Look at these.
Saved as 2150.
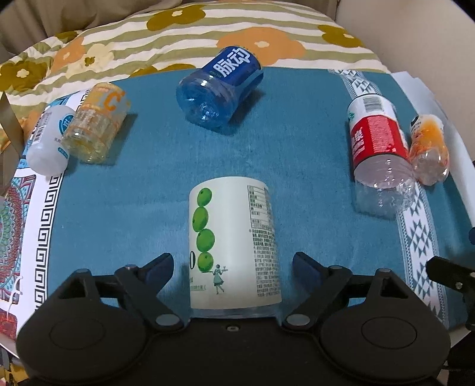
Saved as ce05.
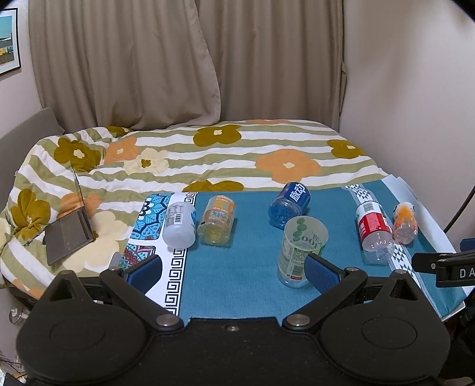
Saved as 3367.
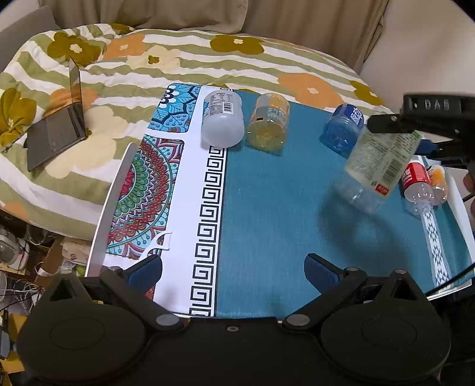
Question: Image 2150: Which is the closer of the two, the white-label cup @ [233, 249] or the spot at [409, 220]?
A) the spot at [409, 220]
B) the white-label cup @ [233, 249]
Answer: B

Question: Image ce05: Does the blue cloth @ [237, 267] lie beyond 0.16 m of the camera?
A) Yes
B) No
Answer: A

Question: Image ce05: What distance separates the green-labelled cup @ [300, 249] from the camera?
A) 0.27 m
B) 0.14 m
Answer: A

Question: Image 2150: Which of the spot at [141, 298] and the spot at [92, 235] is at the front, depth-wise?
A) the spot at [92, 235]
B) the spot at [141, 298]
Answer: B

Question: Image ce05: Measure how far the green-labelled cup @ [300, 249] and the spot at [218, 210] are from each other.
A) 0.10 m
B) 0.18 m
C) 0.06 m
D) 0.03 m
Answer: B

